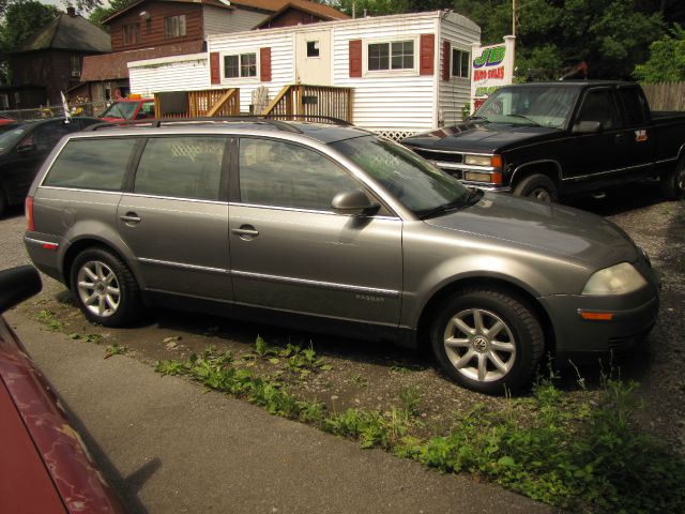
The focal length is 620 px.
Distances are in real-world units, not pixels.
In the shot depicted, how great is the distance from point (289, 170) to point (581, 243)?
206 centimetres

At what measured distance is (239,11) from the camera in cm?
3566

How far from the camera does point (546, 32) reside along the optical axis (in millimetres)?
36000

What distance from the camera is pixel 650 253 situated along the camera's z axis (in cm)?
705

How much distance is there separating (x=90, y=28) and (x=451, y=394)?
5902cm

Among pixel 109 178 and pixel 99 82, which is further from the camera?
pixel 99 82

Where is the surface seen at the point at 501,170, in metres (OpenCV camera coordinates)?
(1.78, -0.97, 7.00)

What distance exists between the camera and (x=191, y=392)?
4.12 metres

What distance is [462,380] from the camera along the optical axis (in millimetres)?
3998

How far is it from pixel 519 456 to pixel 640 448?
591mm

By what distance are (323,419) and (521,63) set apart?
113ft

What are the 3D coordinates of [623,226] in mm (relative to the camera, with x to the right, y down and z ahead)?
(3828, -416, 8492)

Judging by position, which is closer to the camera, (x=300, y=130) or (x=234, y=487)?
(x=234, y=487)

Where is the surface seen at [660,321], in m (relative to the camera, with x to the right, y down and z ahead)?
(2.53, 0.52, 4.96)

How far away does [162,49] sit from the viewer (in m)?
35.4

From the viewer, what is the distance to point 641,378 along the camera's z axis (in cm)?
404

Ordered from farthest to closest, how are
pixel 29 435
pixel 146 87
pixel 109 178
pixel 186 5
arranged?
pixel 186 5
pixel 146 87
pixel 109 178
pixel 29 435

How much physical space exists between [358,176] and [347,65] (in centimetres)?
1598

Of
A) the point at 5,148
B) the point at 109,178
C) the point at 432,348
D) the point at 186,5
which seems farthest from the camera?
the point at 186,5

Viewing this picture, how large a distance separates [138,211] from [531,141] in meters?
4.62

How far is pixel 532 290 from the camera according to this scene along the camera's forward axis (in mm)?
3752

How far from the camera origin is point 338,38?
19312 millimetres

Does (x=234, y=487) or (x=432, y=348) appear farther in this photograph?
(x=432, y=348)
